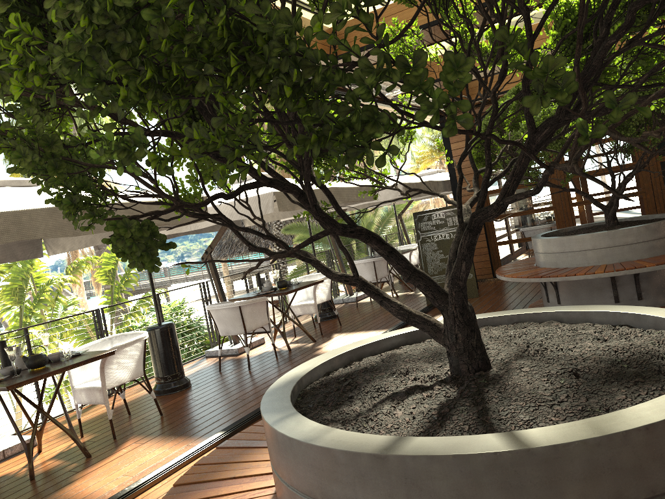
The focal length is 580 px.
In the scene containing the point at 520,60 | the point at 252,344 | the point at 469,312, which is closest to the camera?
the point at 469,312

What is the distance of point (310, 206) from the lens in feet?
5.65

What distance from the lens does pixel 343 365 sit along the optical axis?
8.35ft

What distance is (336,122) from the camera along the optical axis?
0.85m

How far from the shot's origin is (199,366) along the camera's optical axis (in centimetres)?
724

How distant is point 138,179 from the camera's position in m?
1.46

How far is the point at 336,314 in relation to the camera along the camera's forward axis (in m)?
8.18

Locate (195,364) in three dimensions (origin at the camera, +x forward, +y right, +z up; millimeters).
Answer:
(7409, -1759, -1616)

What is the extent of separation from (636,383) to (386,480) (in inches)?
30.7

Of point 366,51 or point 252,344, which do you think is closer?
point 366,51

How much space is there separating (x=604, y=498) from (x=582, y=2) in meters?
1.02

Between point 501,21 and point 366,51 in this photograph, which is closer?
point 501,21

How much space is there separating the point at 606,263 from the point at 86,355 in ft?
16.3

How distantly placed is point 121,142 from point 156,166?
0.07 m

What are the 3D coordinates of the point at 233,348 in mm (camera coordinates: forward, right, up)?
(7510, -1292, -1435)

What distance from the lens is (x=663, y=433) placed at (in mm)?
1276

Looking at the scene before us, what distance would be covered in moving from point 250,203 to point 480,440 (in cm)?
486

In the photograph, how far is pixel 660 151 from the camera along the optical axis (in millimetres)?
5443

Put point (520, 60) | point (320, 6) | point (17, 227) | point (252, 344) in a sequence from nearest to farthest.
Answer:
point (320, 6) < point (520, 60) < point (17, 227) < point (252, 344)

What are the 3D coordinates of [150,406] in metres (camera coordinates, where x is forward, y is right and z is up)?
(5.69, -1.80, -1.66)

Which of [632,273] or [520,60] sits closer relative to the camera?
[520,60]

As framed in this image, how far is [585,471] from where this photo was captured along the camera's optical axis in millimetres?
1255

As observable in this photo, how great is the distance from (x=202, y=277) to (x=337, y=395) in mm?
41989
